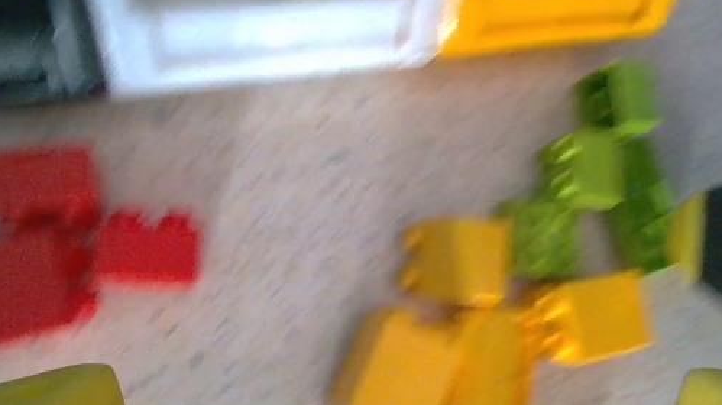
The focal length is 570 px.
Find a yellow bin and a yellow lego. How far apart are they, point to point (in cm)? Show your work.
Yellow bin: pixel (507, 13), depth ≈ 23.0 cm
Yellow lego: pixel (457, 266), depth ≈ 21.6 cm
Difference across the image ≈ 10.4 cm
Depth difference = 23.0 − 21.6 = 1.4 cm
Straight-line distance = √(difference across the image² + depth difference²) = √(10.4² + 1.4²) = 10.5 cm
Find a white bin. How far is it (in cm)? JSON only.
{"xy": [184, 20], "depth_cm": 18.3}
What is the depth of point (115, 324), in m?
0.199
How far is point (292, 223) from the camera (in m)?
0.226
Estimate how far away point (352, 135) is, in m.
0.241
